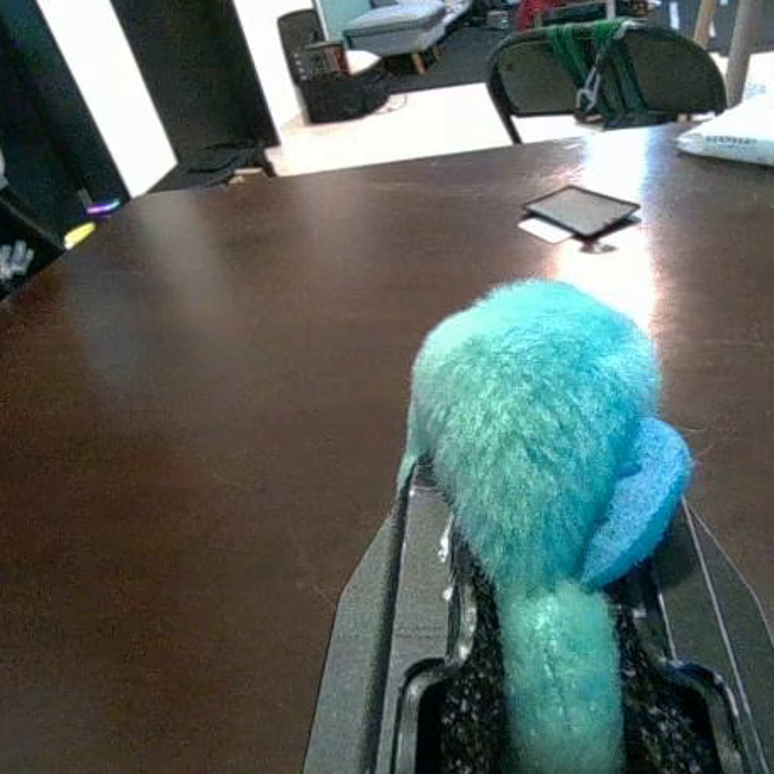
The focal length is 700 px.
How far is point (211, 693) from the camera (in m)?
0.276
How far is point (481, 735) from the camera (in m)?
0.064
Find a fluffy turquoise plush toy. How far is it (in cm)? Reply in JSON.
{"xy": [559, 472], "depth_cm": 6.9}
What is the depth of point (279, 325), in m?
0.519
